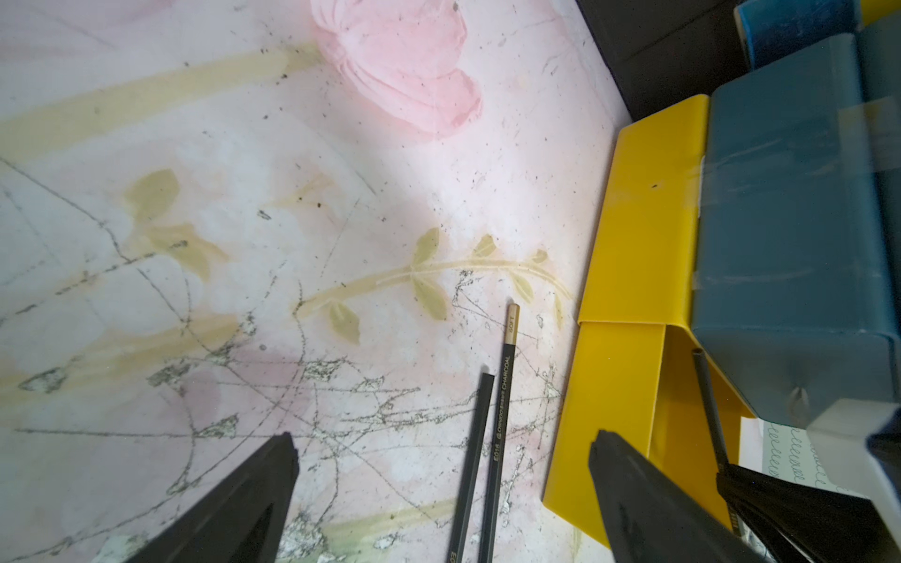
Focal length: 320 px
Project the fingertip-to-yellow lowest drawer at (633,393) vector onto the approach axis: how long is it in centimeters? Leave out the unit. 8.4
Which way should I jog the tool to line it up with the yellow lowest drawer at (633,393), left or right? right
